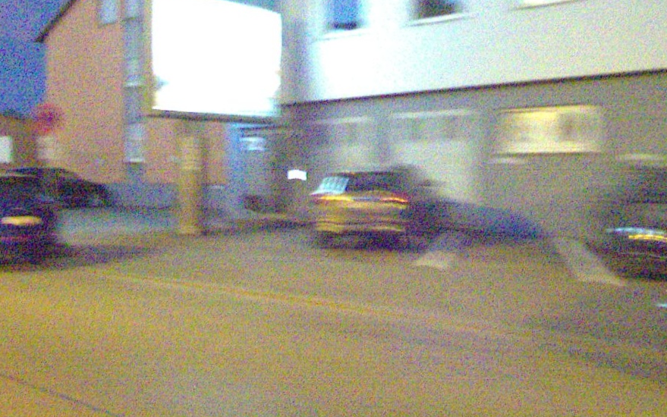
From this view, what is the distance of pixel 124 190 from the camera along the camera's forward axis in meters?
31.6

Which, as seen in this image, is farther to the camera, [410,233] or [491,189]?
[491,189]

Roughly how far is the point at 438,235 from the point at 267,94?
5867 mm

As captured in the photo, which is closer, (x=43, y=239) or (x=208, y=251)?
(x=43, y=239)

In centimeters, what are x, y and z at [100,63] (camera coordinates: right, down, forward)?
(-1009, -610, 3228)

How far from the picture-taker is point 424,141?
1721 centimetres

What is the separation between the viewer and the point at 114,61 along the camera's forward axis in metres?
31.7

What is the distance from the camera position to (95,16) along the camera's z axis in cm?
3247

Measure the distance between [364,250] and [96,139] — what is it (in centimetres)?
2259

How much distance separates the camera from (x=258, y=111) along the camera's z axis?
18.2 m

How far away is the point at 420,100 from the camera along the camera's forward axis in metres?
17.2

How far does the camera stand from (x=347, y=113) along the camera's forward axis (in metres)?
18.6

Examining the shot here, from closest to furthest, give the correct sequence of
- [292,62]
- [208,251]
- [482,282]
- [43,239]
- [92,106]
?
[482,282], [43,239], [208,251], [292,62], [92,106]

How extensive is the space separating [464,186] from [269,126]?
638 centimetres

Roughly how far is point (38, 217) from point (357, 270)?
5.73 meters

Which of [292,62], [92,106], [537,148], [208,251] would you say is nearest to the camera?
[208,251]

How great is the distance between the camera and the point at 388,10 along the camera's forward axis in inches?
684

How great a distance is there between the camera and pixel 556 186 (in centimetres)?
1526

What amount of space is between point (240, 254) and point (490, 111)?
20.6ft

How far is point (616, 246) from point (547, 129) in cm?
503

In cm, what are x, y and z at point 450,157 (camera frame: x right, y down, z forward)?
(258, -112, 1679)

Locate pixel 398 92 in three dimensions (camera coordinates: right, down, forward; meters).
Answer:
(1.53, -2.66, 17.61)

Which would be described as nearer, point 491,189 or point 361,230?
point 361,230
